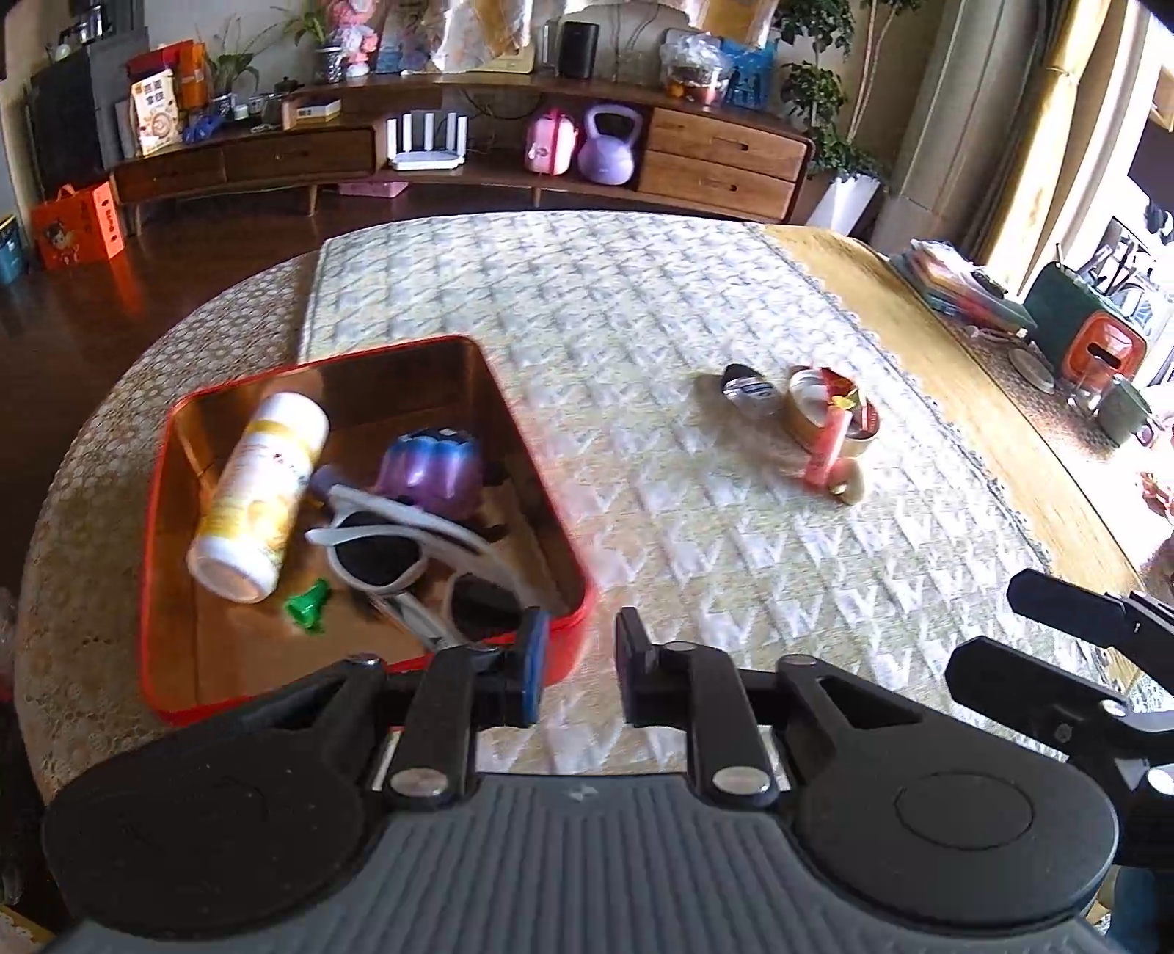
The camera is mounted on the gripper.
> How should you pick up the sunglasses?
Grip them gently by the frame, without squeezing or scratching the lenses.
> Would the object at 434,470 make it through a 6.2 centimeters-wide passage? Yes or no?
yes
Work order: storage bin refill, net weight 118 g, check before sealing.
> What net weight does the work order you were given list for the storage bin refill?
118 g
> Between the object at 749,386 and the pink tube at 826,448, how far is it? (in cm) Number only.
7.5
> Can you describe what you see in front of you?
My gripper is over a table with a patterned cloth, beside a red-rimmed bin holding white sunglasses, a white and yellow bottle and other small items, with a long wooden cabinet in the background.
